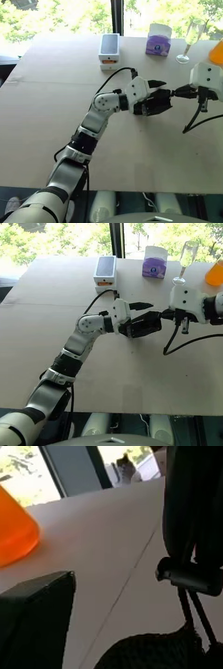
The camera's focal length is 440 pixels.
| distance to pixel column 168, row 530 minus distance to pixel column 3, row 657 | 4.6 cm |
| sensor-to-pixel column 24, row 605 distance | 7.8 cm |
| pixel column 17, row 626 ↔ pixel column 3, row 657 distance | 0.7 cm |
| viewer distance to pixel column 125, row 568 | 42.9 cm |
| pixel column 17, row 626 range from camera | 7.3 cm |
| farther one between pixel column 56, row 624 and pixel column 201, row 536 | pixel column 201, row 536 |
